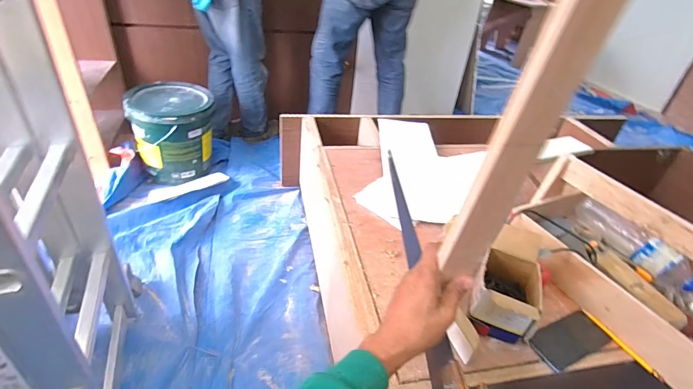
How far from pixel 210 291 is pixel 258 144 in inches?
34.18

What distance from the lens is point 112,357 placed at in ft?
2.790

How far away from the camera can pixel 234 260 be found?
1201 millimetres

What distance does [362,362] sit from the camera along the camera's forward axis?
16.39 inches

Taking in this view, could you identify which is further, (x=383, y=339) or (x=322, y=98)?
(x=322, y=98)

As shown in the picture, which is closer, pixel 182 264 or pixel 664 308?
pixel 664 308

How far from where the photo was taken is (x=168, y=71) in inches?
67.26

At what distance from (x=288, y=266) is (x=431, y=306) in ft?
2.618

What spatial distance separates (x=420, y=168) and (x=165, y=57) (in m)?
1.304

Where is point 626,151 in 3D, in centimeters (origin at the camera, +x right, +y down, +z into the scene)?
(112.3, -17.2, 151.2)

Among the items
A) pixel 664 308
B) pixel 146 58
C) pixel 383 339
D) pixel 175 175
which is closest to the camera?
pixel 383 339

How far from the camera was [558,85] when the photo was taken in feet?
1.045

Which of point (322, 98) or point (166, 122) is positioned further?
point (322, 98)

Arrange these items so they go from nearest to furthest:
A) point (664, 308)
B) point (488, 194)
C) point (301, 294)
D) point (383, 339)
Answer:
point (488, 194) < point (383, 339) < point (664, 308) < point (301, 294)

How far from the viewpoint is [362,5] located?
4.444ft

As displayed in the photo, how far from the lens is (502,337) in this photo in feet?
2.211

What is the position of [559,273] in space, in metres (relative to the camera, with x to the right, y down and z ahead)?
(0.443, 0.164, 0.783)

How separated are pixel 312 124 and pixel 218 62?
0.559 m

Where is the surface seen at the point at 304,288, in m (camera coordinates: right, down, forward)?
(-0.126, 0.283, 1.136)

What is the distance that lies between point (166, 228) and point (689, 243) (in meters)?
1.351

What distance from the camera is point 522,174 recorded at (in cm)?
39.8

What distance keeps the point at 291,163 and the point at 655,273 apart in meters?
1.155

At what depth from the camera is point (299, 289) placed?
44.69 inches
